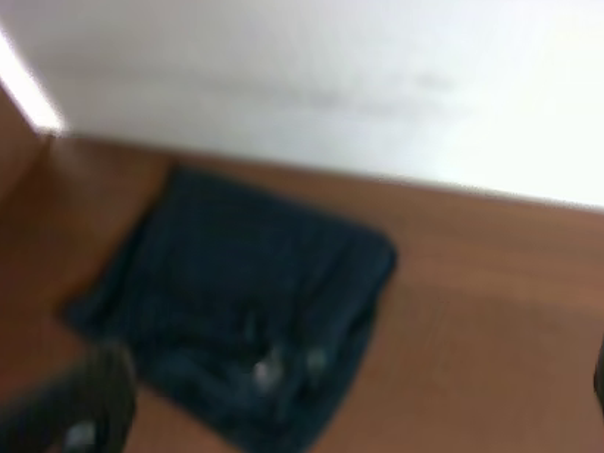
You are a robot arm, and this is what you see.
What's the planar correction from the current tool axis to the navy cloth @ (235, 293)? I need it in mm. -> left by 140 mm, down by 244 mm
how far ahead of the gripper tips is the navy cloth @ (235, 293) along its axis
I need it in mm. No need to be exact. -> 333 mm
